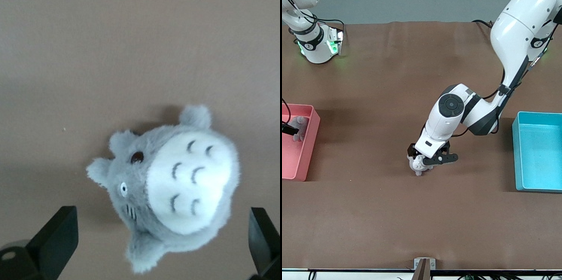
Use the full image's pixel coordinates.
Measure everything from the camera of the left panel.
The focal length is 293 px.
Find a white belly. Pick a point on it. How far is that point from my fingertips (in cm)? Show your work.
Where the fingertips would meet: at (163, 224), depth ≈ 16.4 cm
White belly: at (175, 182), depth ≈ 17.4 cm
Forward = object depth - fingertip depth = 17.4 - 16.4 = 1.0 cm
Right of the fingertips ≈ 0.7 cm
Down from the fingertips ≈ -2.1 cm
Straight-line distance = √(forward² + right² + down²) = √(1.0² + 0.7² + (-2.1)²) = 2.4 cm
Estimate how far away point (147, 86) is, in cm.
23.4
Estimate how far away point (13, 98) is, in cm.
21.4
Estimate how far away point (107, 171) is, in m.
0.214
